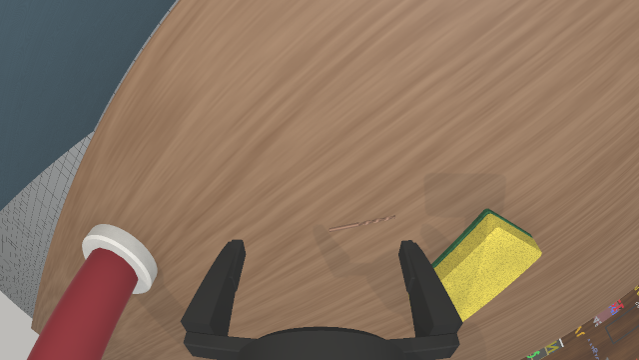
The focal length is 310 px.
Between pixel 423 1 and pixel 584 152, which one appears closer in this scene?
pixel 423 1

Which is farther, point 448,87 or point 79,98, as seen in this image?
point 79,98

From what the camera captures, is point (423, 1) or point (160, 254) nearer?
point (423, 1)

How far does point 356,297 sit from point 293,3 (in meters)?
0.265

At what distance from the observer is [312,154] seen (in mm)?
214

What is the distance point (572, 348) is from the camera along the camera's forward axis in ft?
1.237

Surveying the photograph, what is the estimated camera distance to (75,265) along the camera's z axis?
0.313 metres

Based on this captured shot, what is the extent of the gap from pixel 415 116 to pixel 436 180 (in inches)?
2.15

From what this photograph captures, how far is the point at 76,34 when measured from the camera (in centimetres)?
48.1

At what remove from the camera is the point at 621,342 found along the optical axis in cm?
30.5

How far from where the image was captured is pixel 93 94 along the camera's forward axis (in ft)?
2.689

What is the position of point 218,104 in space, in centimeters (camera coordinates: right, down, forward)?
(-6.7, -5.0, 19.7)

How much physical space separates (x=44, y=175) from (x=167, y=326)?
1558 millimetres

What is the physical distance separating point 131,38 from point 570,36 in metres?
1.026

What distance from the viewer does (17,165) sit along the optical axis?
0.587m

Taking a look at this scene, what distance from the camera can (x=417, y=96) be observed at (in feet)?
0.617

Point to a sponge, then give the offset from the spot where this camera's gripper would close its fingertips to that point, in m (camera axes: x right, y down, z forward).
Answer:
[484,261], offset (0.136, 0.035, 0.085)

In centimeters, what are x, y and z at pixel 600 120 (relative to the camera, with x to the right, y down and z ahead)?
(23.3, -4.9, 18.2)
